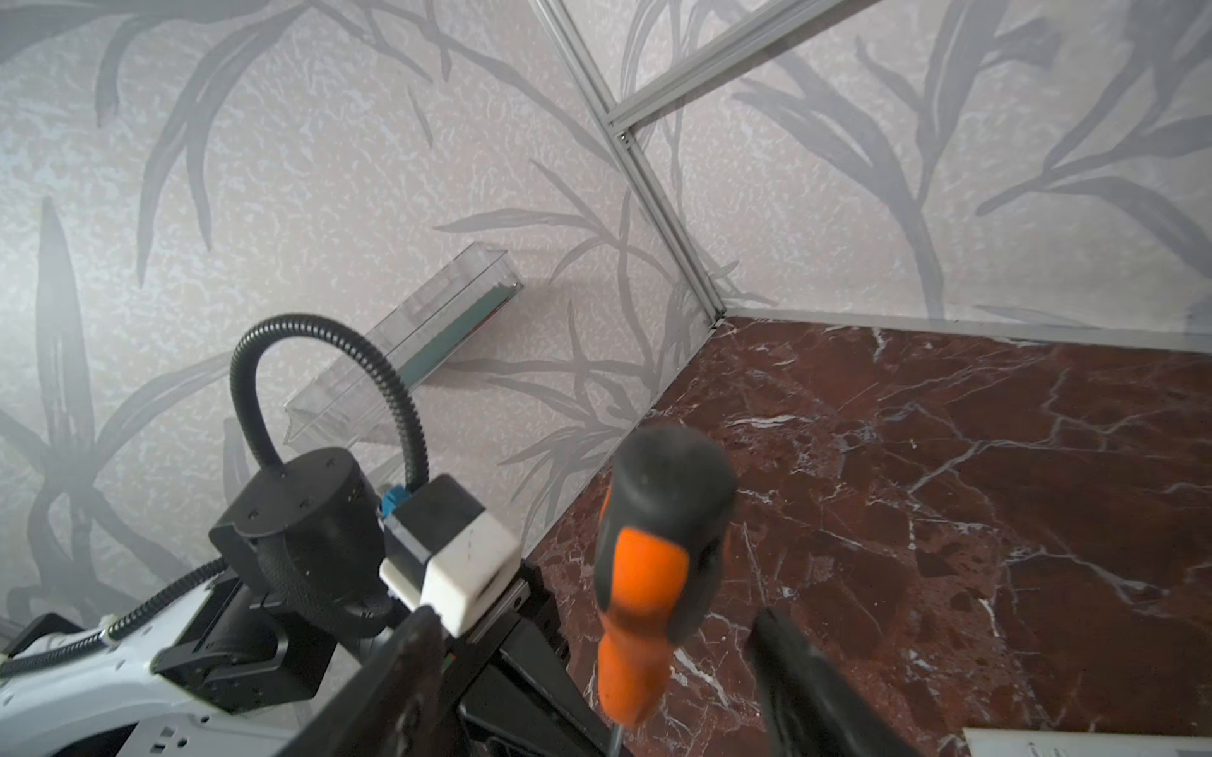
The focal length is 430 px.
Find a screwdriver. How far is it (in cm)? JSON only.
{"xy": [666, 508], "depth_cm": 8.2}
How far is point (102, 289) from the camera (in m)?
0.494
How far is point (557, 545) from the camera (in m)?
0.692
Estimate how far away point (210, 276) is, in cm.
53.6
